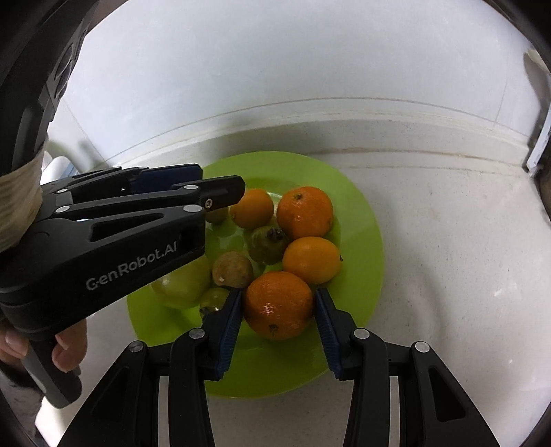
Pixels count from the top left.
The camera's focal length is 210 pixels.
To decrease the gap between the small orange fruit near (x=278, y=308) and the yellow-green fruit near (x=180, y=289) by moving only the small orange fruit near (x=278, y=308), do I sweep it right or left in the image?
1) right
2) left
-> 2)
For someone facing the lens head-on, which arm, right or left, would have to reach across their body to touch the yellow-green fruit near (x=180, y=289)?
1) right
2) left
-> 2)
